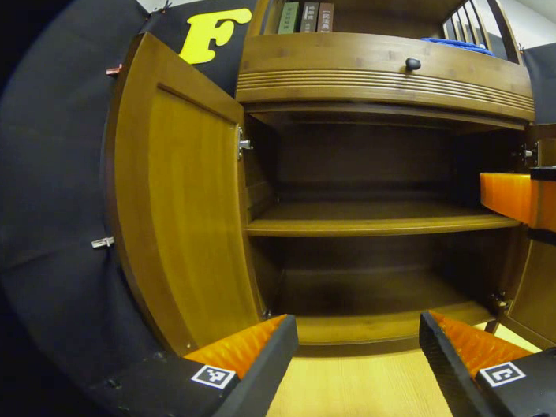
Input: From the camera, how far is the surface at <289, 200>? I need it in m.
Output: Looks like 0.730 m.
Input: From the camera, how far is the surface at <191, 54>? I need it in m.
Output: Looks like 0.805 m.
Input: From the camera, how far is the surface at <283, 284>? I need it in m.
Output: Looks like 0.793 m.
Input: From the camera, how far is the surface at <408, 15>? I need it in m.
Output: Looks like 0.573 m.
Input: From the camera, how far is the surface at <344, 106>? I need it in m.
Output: Looks like 0.362 m.
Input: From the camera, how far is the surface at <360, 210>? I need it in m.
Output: Looks like 0.550 m.
